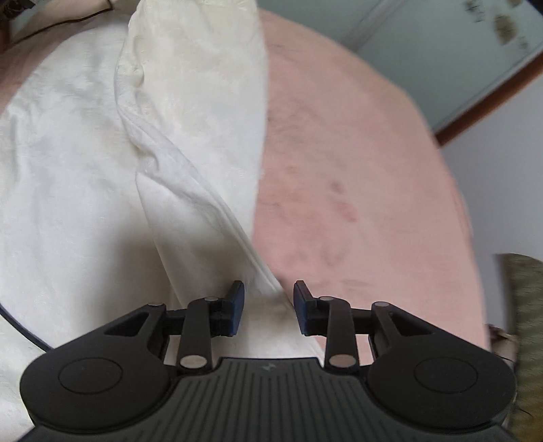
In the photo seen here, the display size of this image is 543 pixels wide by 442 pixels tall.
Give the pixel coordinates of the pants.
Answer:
(190, 112)

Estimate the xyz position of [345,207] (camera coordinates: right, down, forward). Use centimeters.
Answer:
(9.9, -2.8, 33.1)

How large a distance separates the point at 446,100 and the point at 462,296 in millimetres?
1166

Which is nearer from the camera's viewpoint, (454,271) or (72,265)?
(72,265)

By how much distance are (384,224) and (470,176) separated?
1111 millimetres

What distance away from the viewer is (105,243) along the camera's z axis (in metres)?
0.15

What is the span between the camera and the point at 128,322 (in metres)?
0.07

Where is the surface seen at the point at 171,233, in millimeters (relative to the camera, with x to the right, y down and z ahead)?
(-61, 3, 144)

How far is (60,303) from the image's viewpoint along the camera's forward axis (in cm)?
12.5

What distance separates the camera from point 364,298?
29.0cm

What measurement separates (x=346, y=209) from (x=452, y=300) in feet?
1.01

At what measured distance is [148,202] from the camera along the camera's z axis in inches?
5.96

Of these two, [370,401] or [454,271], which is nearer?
[370,401]

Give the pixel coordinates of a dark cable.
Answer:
[20,326]

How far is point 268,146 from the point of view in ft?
0.99

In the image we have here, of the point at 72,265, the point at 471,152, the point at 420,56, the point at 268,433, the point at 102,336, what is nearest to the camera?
the point at 268,433

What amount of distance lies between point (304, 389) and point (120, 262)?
0.16m

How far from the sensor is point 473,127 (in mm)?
981

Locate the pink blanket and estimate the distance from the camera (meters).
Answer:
(356, 190), 0.354 meters

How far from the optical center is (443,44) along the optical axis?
69.2cm
